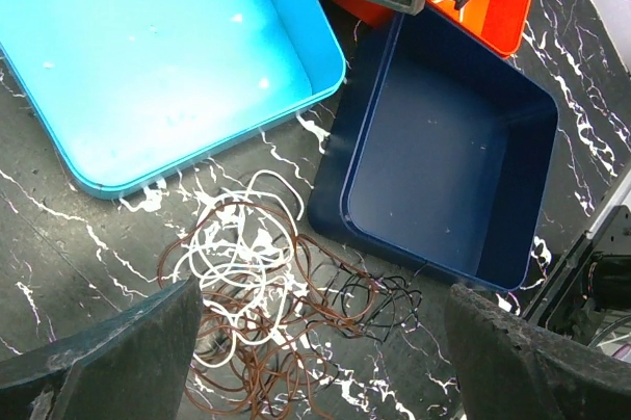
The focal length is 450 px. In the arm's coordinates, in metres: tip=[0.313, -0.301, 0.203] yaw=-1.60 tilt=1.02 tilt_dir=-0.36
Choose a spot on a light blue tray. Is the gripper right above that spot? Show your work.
Light blue tray: at (160, 64)
Where the gripper would land: (198, 271)
Gap right in the picture ~ -0.029 m
Gap up in the picture ~ 0.140 m
Picture right, in the arm's axes = (cos(yaw), sin(yaw)) = (cos(-1.60), sin(-1.60)) = (-0.029, -1.000)
Picture up, in the arm's axes = (-sin(yaw), cos(yaw)) = (1.000, -0.029)
Move = gap right * picture right + gap up * picture up = -0.029 * (-0.029, -1.000) + 0.140 * (1.000, -0.029) = (0.141, 0.025) m
New position = tip + move = (0.313, -0.301) + (0.141, 0.025) = (0.454, -0.276) m
Distance to move = sqrt(0.141**2 + 0.025**2) = 0.143 m
Lined up (within 0.02 m)? 0.143 >= 0.02, so no
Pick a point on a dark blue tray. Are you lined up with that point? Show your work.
Dark blue tray: at (426, 198)
Where the gripper would land: (198, 271)
Gap right in the picture ~ 0.198 m
Gap up in the picture ~ 0.064 m
Picture right, in the arm's axes = (cos(yaw), sin(yaw)) = (cos(-1.60), sin(-1.60)) = (-0.029, -1.000)
Picture up, in the arm's axes = (-sin(yaw), cos(yaw)) = (1.000, -0.029)
Move = gap right * picture right + gap up * picture up = 0.198 * (-0.029, -1.000) + 0.064 * (1.000, -0.029) = (0.058, -0.200) m
New position = tip + move = (0.313, -0.301) + (0.058, -0.200) = (0.371, -0.501) m
Distance to move = sqrt(0.058**2 + (-0.200)**2) = 0.208 m
Lined up (within 0.02 m)? 0.208 >= 0.02, so no
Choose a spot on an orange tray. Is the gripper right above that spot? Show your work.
Orange tray: at (491, 16)
Where the gripper would land: (198, 271)
Gap right in the picture ~ 0.260 m
Gap up in the picture ~ 0.238 m
Picture right, in the arm's axes = (cos(yaw), sin(yaw)) = (cos(-1.60), sin(-1.60)) = (-0.029, -1.000)
Picture up, in the arm's axes = (-sin(yaw), cos(yaw)) = (1.000, -0.029)
Move = gap right * picture right + gap up * picture up = 0.260 * (-0.029, -1.000) + 0.238 * (1.000, -0.029) = (0.230, -0.267) m
New position = tip + move = (0.313, -0.301) + (0.230, -0.267) = (0.543, -0.568) m
Distance to move = sqrt(0.230**2 + (-0.267)**2) = 0.352 m
Lined up (within 0.02 m)? 0.352 >= 0.02, so no
